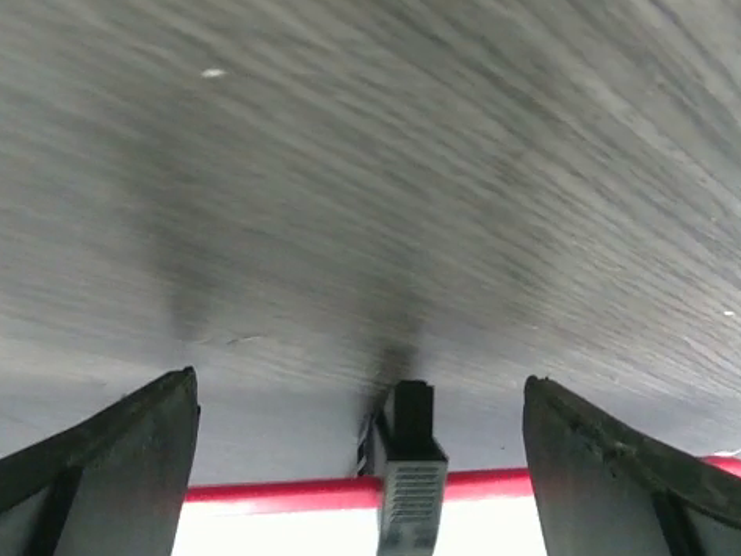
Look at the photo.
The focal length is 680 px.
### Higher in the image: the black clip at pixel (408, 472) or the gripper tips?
the gripper tips

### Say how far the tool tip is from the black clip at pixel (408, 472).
0.022 meters

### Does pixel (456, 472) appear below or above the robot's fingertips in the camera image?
below

